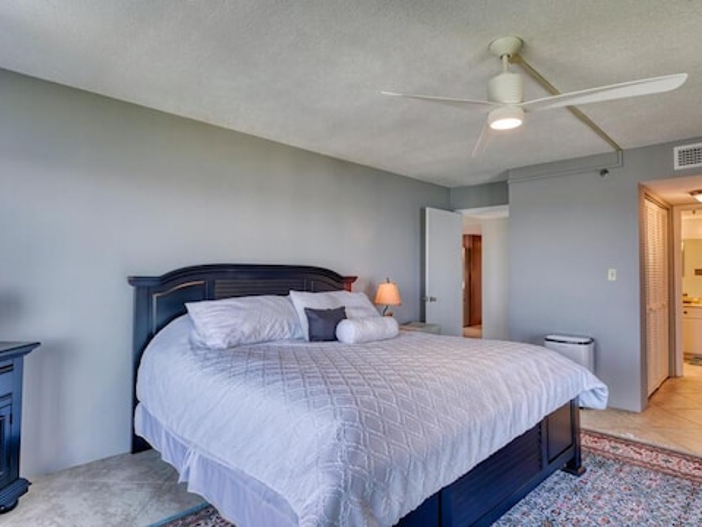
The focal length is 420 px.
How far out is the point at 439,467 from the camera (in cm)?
157

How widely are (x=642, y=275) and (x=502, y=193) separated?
73.1 inches

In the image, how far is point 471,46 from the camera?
2.15 meters

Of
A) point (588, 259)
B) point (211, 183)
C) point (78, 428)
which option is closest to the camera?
point (78, 428)

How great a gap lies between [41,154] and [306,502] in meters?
2.56

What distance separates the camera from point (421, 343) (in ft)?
9.13

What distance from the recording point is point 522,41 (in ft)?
6.92

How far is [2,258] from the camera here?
236 cm

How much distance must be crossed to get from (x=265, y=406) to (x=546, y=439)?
5.54ft

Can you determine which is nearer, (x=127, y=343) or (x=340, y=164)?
(x=127, y=343)

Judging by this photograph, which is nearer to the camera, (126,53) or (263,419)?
(263,419)

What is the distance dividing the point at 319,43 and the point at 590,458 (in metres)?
3.09

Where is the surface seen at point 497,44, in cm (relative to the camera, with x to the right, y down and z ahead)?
(72, -108, 211)

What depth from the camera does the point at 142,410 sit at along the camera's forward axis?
8.81ft

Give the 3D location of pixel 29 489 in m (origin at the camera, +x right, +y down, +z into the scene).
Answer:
(-1.81, 1.27, 2.31)

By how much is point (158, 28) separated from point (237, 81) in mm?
603

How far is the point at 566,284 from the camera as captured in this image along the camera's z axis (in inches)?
170

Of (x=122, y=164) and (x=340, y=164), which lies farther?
(x=340, y=164)

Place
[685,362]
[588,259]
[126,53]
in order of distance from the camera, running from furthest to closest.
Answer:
[685,362] → [588,259] → [126,53]

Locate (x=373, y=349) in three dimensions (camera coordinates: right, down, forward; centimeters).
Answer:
(13, 52, 259)

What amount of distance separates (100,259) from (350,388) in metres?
2.04

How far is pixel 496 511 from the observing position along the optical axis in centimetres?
202

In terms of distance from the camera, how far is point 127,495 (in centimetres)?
230
